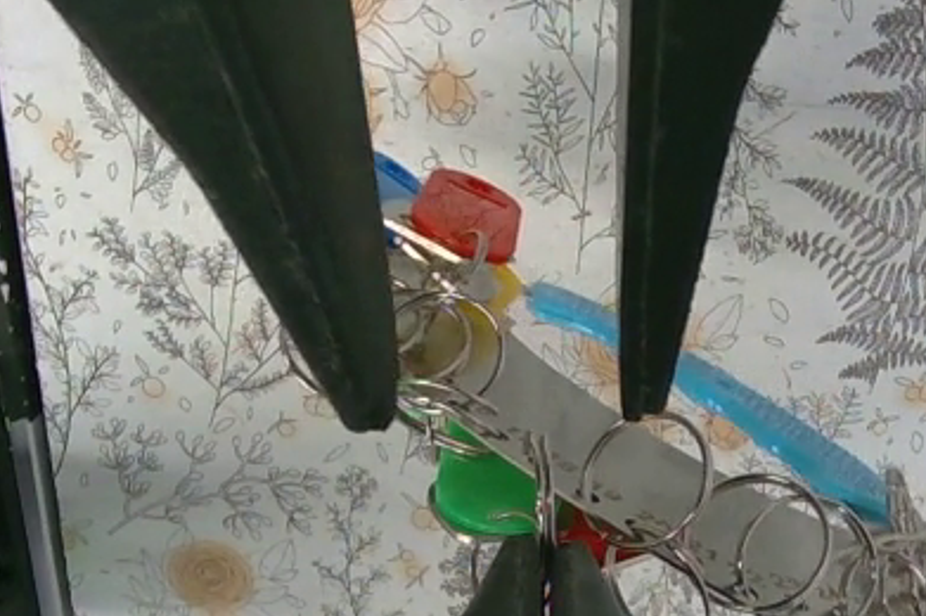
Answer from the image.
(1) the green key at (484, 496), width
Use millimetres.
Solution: About 17 mm.
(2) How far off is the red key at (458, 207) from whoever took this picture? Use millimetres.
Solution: About 177 mm.
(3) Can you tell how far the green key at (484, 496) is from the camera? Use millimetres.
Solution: About 154 mm.
